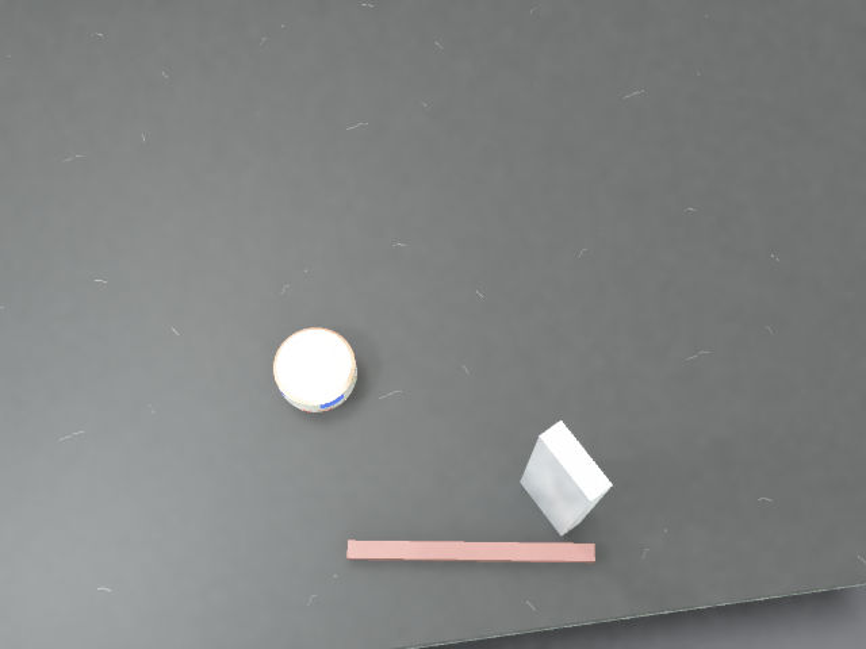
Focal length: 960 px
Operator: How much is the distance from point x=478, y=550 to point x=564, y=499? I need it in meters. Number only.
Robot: 0.132
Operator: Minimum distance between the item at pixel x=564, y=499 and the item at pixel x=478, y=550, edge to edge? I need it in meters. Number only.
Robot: 0.008
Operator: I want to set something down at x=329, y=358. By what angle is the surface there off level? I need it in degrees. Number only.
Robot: 0
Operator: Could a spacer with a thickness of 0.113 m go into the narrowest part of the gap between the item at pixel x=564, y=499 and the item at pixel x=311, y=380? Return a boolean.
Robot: true
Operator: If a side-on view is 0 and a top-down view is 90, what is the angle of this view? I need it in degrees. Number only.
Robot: 69
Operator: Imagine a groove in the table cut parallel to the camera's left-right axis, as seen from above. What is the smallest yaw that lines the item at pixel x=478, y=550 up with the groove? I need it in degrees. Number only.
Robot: 1
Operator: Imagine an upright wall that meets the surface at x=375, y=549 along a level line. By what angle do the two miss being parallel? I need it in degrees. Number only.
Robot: 90
